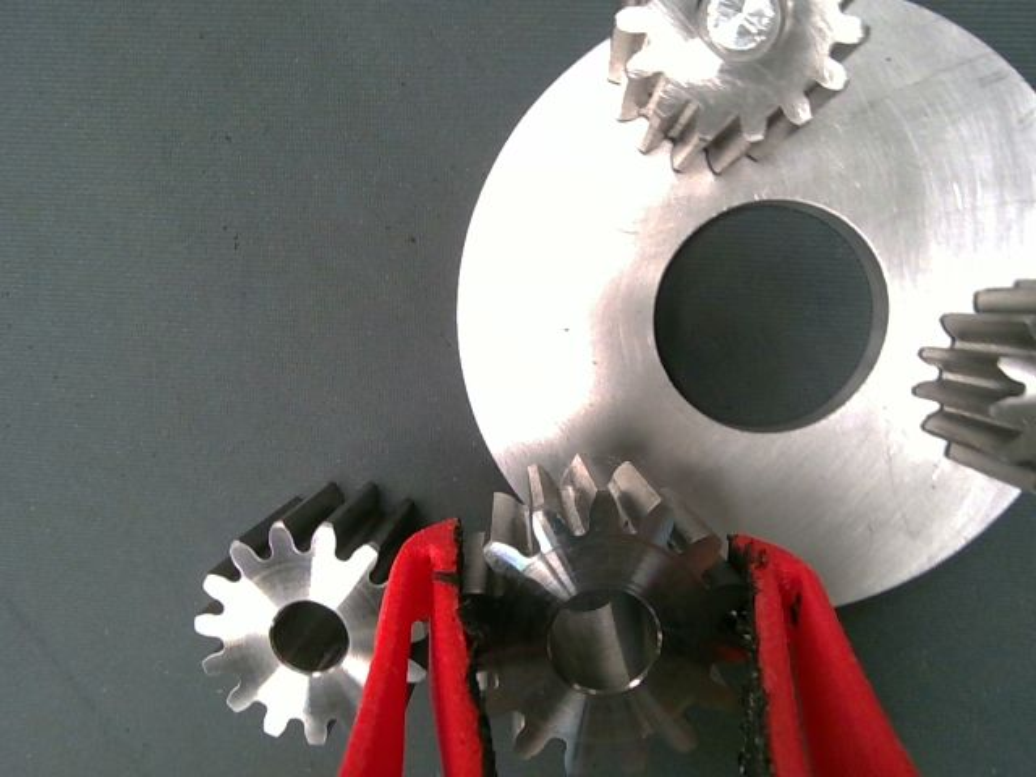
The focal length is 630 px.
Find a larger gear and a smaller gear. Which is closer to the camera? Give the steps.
Larger gear: at (601, 638), depth ≈ 8.6 cm
Smaller gear: at (301, 632), depth ≈ 13.3 cm
Compare the depths: 8.6 < 13.3
Answer: larger gear
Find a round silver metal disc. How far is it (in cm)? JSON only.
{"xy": [567, 326], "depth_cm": 13.9}
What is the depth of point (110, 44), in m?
0.143
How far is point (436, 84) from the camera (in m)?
0.142
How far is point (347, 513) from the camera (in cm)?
13.5
